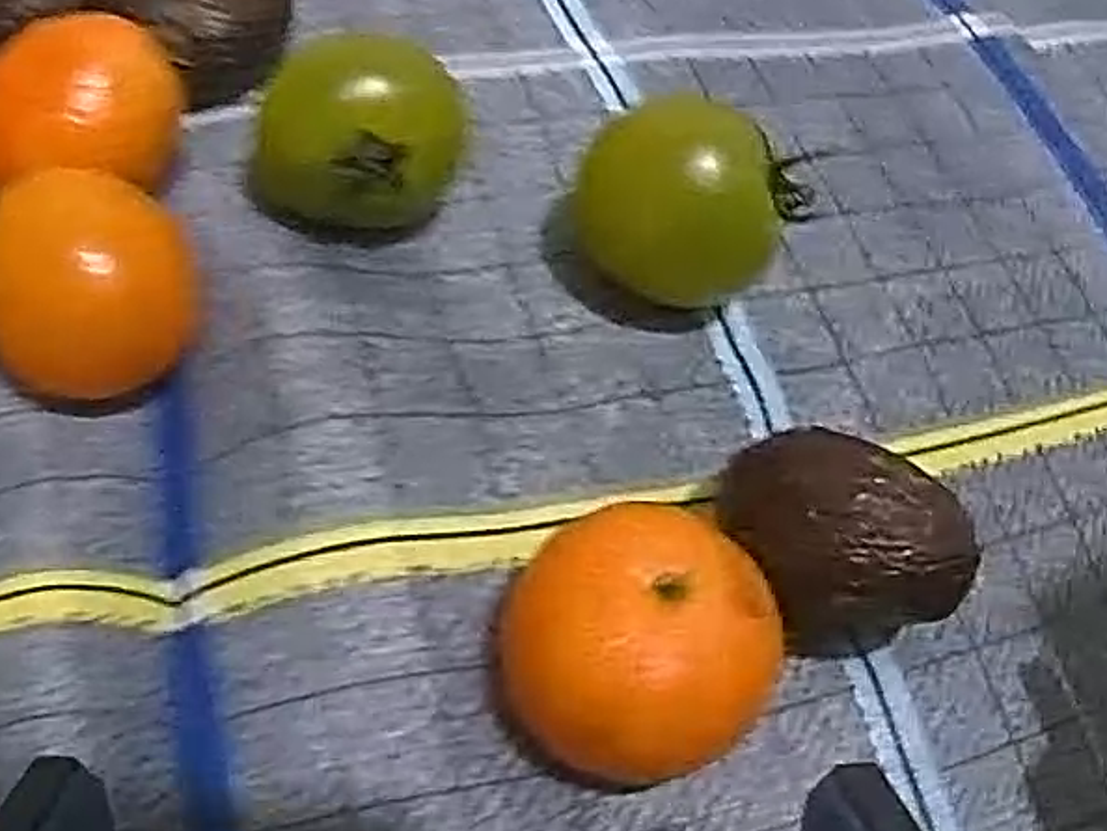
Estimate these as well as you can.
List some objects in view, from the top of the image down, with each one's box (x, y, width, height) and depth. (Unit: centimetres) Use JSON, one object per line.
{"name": "green tomato", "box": [250, 35, 216, 196], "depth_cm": 18.2}
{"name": "green tomato", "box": [572, 93, 231, 216], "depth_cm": 18.0}
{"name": "dark brown avocado", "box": [714, 427, 266, 225], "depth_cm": 15.0}
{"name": "orange fruit", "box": [496, 503, 289, 283], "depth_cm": 14.1}

